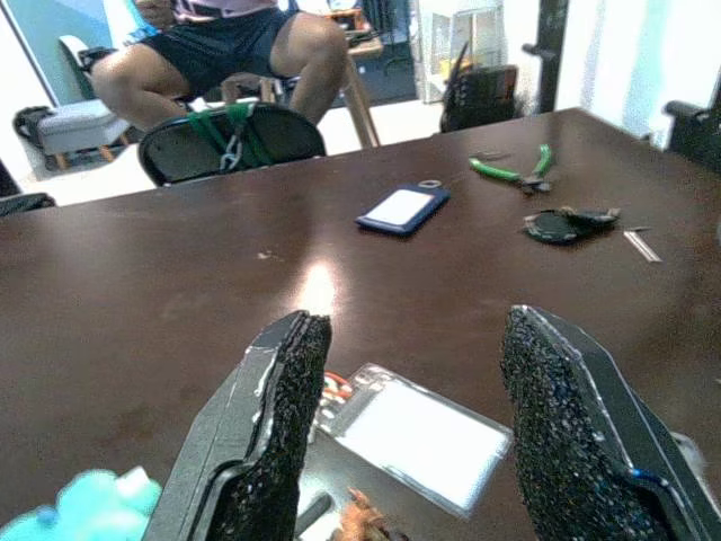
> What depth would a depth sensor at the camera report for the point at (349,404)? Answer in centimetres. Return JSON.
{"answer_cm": 30.8}
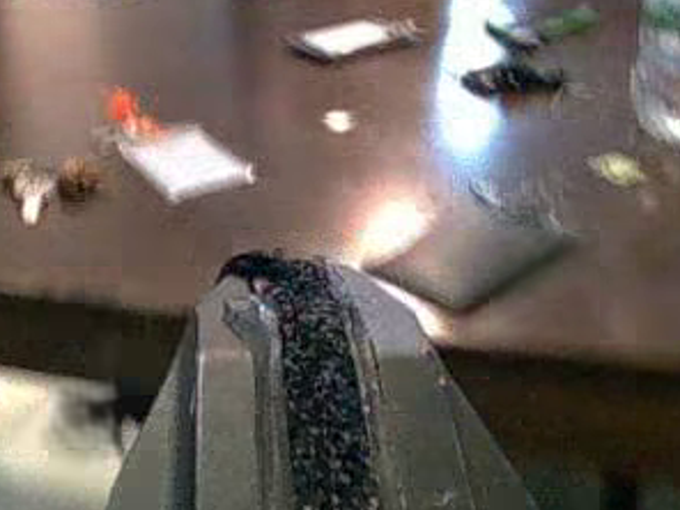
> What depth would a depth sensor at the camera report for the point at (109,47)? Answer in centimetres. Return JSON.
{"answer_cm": 84.5}
